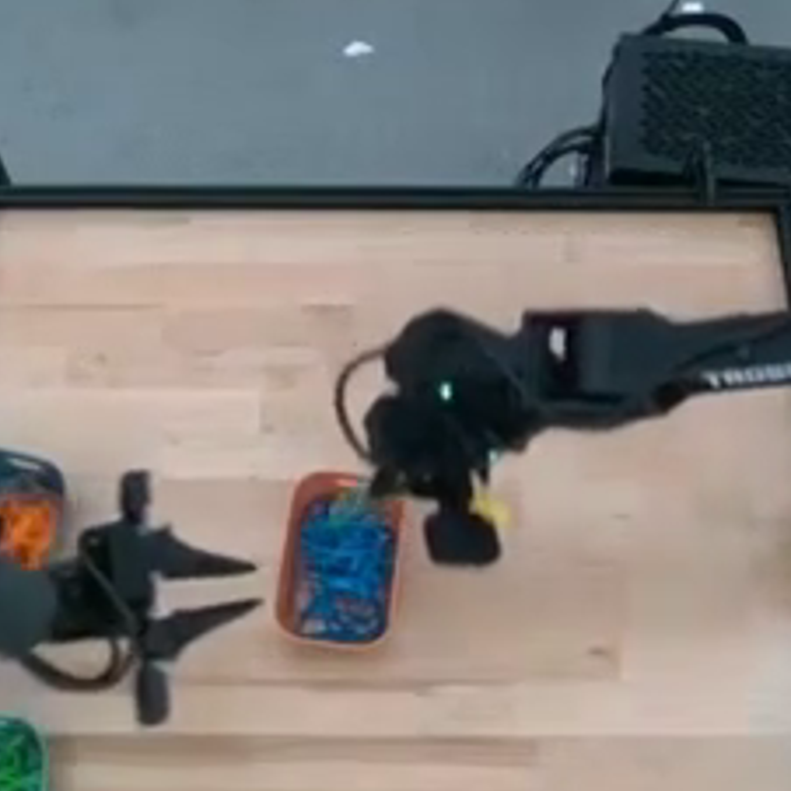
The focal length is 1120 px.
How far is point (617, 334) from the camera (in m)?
0.739
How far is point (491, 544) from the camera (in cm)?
83.4
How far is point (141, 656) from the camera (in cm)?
80.1
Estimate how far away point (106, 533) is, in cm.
75.7
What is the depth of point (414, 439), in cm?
80.3
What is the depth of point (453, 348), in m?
0.735
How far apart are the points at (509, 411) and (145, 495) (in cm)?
27.5
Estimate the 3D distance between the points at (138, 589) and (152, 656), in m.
0.069
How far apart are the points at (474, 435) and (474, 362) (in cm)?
8.5
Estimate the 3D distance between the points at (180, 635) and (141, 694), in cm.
4.9
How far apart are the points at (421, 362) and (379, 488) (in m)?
0.185
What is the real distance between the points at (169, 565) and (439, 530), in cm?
20.2
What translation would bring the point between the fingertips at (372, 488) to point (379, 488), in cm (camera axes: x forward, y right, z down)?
-1.9, 0.5, -0.2
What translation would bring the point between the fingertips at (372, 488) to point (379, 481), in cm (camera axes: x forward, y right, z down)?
-1.8, 0.5, -0.8
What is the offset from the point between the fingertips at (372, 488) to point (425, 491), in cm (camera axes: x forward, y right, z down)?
-6.9, 3.9, -0.5
